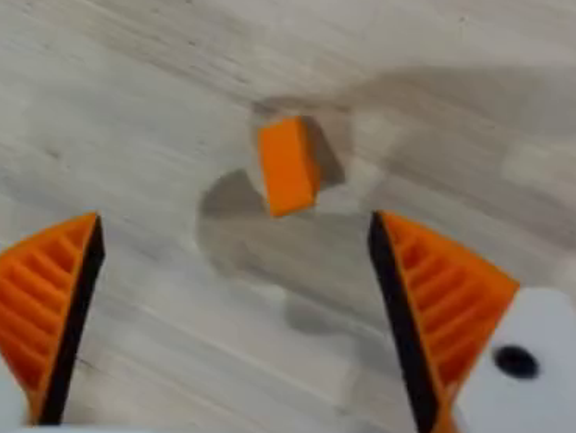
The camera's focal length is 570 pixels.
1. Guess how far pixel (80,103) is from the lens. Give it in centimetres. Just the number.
34.5
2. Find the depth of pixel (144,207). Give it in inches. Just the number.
13.9
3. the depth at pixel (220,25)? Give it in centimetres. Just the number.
33.2
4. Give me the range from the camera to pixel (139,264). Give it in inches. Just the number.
14.1
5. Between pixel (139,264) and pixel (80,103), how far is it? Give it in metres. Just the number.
0.108
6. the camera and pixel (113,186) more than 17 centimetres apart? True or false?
True.
